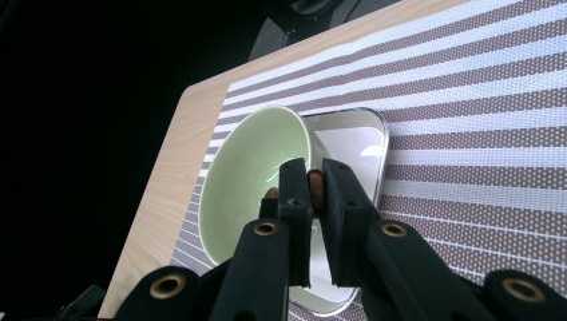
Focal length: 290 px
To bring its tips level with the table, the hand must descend eleven centimetres.
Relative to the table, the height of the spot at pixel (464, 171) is zero centimetres.
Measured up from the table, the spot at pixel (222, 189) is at five centimetres.
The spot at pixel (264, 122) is six centimetres above the table.
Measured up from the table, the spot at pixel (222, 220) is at five centimetres.
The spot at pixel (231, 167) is five centimetres above the table.
